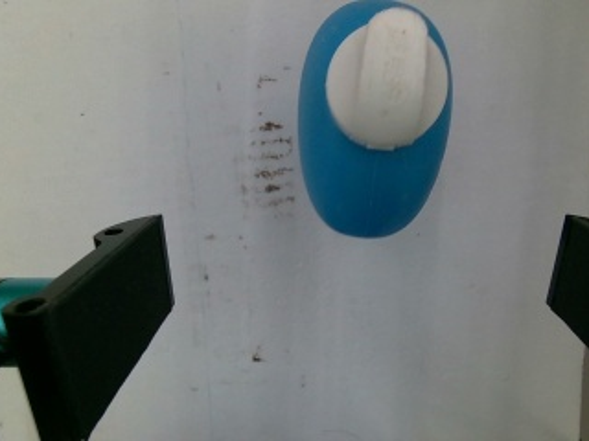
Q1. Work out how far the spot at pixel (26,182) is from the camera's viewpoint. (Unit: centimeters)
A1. 32.0 cm

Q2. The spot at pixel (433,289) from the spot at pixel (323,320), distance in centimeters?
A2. 8.9 cm

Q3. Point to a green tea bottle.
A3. Not found

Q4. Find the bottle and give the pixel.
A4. (374,184)

